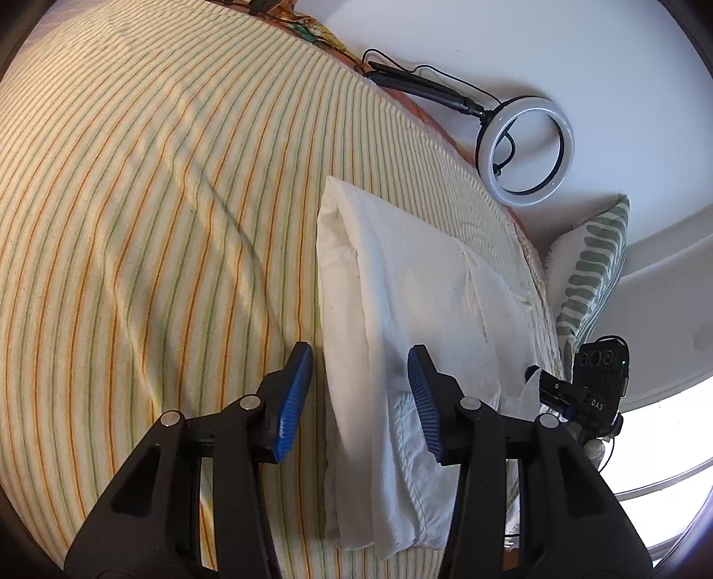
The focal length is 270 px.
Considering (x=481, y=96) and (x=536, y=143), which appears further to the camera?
(x=536, y=143)

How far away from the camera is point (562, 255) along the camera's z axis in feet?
2.184

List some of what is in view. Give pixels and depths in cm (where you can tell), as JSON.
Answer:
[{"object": "ring light", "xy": [526, 151]}, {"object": "striped bedsheet", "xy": [133, 222], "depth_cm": 7.6}, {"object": "green-patterned pillow", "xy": [588, 267], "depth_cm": 60.7}, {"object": "white garment", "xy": [401, 285]}]

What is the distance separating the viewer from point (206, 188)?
10.2cm

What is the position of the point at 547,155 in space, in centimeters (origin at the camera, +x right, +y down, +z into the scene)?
(40.3, -28.8, 44.1)

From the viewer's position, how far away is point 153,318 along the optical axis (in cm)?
7.4

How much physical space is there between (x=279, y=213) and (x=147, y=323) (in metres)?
0.080

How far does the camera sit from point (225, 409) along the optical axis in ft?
0.220

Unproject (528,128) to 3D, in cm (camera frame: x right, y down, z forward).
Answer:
(32.5, -31.2, 39.0)

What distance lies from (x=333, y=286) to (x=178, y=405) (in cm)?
8.1

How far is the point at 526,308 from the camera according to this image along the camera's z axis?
1.234ft

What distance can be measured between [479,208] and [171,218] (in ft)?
1.218

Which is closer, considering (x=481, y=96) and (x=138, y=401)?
(x=138, y=401)

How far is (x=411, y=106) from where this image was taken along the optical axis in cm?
34.4

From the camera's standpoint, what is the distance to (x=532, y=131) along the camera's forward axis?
394 mm

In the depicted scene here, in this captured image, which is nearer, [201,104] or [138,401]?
[138,401]

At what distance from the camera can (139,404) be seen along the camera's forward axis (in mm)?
61

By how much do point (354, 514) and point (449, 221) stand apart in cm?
25.1
